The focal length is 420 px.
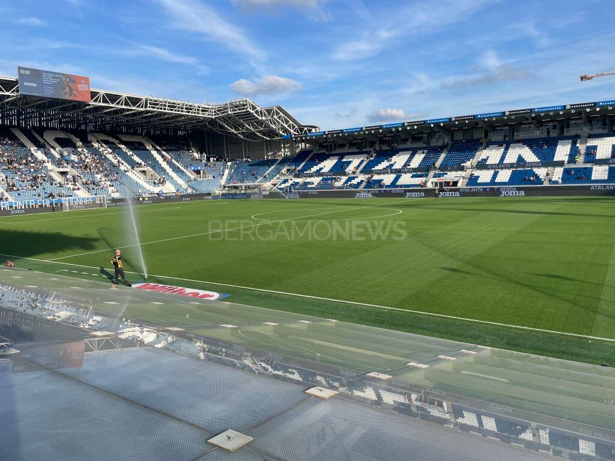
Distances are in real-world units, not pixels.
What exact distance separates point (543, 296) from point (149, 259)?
52.0 ft

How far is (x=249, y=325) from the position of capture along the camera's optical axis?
6.63 metres

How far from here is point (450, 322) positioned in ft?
32.4

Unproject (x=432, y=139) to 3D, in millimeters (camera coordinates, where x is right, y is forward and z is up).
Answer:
(21282, 71750, 15464)

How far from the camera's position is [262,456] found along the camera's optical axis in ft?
7.32

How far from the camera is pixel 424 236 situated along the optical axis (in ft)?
72.6

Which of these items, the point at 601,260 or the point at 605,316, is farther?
the point at 601,260

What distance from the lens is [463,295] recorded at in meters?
12.0

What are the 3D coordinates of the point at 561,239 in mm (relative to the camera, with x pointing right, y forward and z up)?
(11955, 19891, -410)

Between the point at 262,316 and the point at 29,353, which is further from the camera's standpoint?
the point at 262,316

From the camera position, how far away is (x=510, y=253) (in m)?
17.1

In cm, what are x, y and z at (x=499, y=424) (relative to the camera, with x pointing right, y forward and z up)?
(124, 273, -125)

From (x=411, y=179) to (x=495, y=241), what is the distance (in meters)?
45.4

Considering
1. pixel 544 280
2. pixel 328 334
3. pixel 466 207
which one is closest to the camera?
pixel 328 334

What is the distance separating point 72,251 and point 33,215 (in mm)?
30769

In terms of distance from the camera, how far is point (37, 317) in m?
4.99

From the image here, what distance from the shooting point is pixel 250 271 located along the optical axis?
628 inches

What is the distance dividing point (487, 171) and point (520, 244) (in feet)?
147

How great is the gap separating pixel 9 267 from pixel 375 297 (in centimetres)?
1254

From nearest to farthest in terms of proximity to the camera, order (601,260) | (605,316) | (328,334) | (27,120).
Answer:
(328,334) → (605,316) → (601,260) → (27,120)

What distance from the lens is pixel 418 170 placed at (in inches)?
2589

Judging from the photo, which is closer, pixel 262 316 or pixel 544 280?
pixel 262 316

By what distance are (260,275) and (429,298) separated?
619 centimetres
